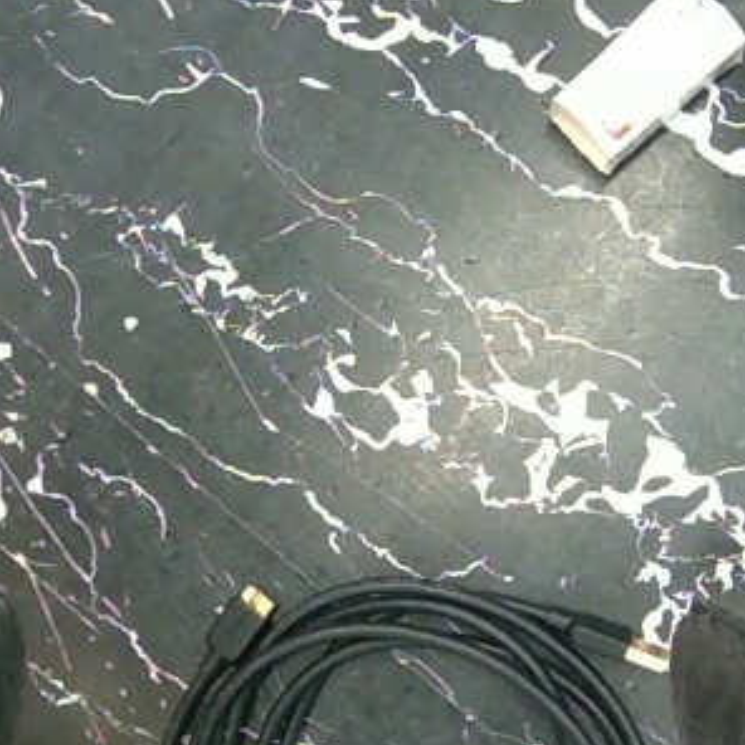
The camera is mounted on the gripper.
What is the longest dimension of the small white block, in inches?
2.3 in
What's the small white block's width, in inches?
1.1 in
